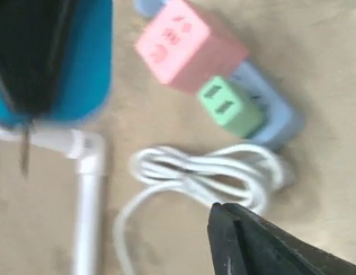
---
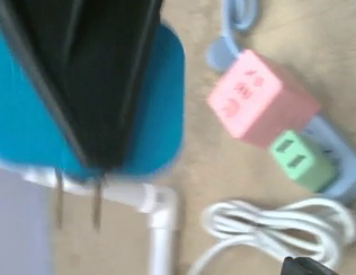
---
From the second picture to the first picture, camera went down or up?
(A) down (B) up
A
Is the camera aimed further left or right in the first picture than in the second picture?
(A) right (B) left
A
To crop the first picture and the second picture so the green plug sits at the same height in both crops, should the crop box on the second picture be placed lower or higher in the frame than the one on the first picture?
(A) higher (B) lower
B
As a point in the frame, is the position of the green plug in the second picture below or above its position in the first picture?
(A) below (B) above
A
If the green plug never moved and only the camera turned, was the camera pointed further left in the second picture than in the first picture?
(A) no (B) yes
B
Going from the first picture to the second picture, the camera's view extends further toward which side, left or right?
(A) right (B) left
B
